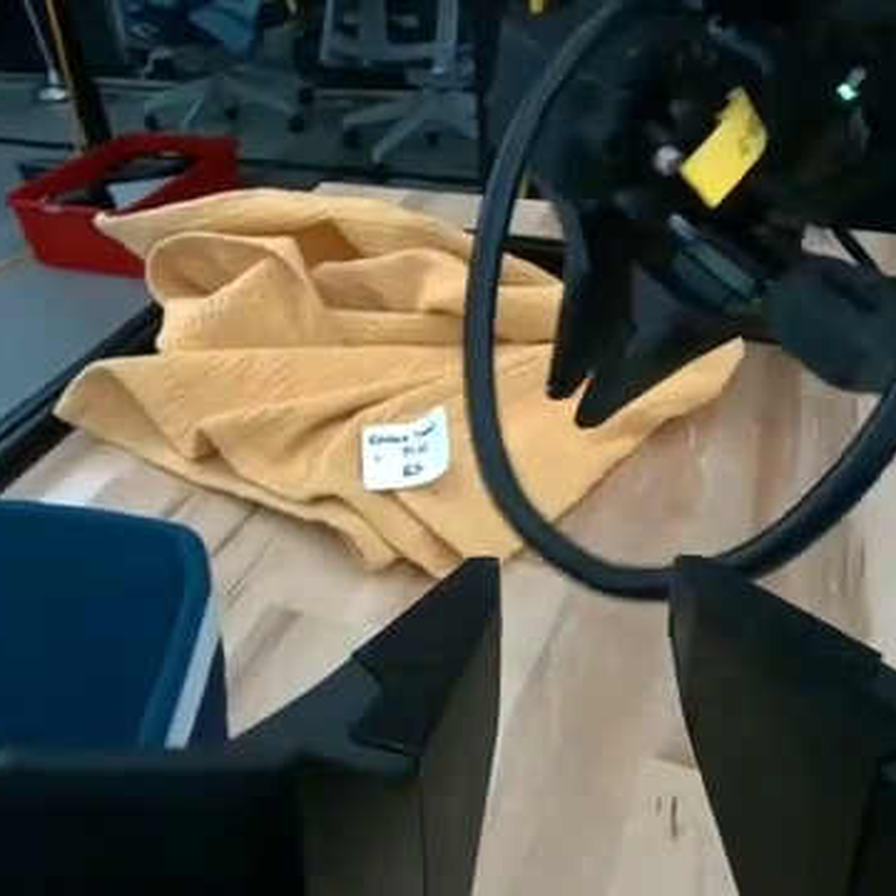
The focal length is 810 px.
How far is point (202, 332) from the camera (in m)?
0.471
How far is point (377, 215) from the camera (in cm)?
50.6
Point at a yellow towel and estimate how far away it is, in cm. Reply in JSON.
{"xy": [309, 284], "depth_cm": 47.5}
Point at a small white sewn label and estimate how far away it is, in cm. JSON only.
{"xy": [401, 449], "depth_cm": 40.0}
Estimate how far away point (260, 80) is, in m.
3.094
